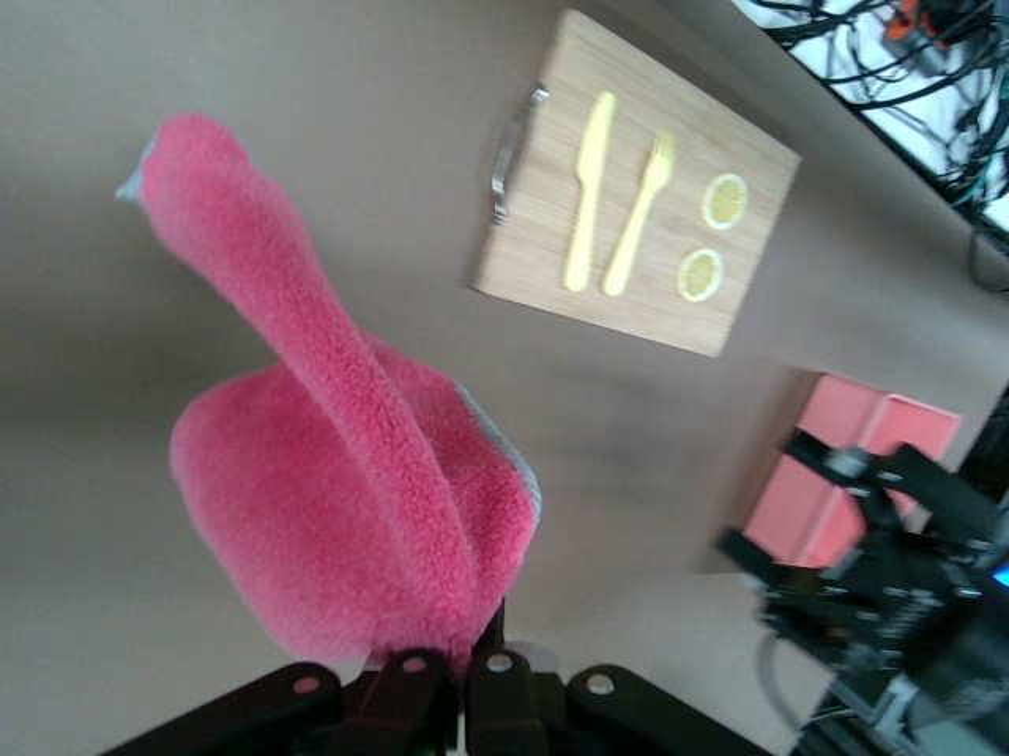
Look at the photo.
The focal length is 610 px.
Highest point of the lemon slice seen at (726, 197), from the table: 0.021 m.
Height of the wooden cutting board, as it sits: 0.027 m.
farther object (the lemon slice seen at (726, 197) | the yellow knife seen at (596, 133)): The lemon slice.
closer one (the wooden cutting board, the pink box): The wooden cutting board.
